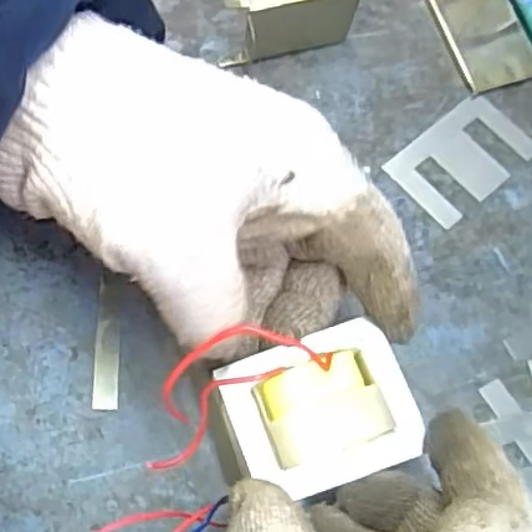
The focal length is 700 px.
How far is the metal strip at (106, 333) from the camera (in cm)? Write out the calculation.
Opposite edges: (109, 273), (104, 411)
True span ≈ 6.3 cm
Apparent span = √((109 - 104)² + (411 - 273)²) = 138 px
Distance = focal length × true span / apparent span = 700 × 6.3 / 138 = 32.0 cm
